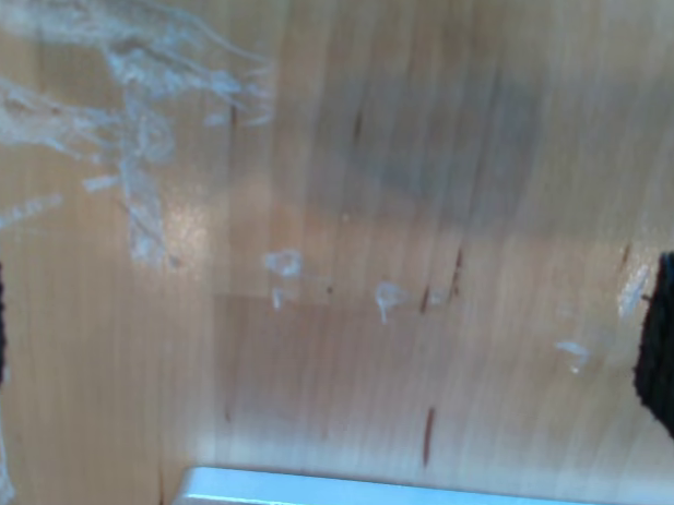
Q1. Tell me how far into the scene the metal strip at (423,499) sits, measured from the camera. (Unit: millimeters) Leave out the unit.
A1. 139

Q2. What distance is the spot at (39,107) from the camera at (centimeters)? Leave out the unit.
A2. 10.8

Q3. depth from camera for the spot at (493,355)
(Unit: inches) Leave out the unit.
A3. 4.9

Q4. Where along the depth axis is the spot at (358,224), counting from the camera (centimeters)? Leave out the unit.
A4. 11.3

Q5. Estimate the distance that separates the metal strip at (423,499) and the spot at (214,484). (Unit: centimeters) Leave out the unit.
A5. 4.4

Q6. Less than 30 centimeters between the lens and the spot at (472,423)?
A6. Yes

